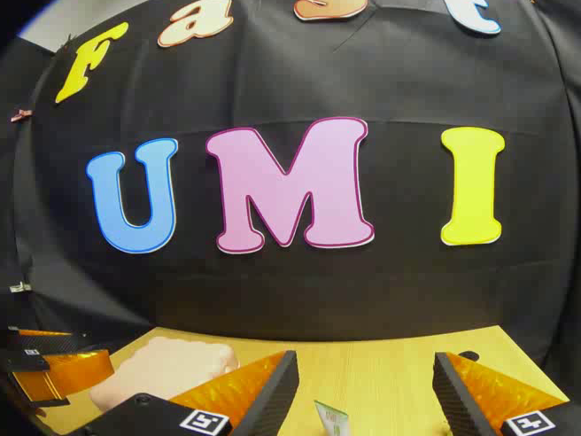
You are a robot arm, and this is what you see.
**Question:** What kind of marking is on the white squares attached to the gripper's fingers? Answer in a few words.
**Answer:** Black-and-white square marker pattern

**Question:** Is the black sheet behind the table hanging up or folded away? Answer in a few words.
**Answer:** Hanging up

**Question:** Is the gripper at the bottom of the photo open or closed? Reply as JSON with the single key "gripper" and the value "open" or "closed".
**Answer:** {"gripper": "open"}

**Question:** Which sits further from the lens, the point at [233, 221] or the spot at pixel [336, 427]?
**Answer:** point at [233, 221]

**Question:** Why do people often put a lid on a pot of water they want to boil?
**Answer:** The lid traps heat, so the water boils faster.

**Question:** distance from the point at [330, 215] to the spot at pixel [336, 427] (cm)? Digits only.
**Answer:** 44.9

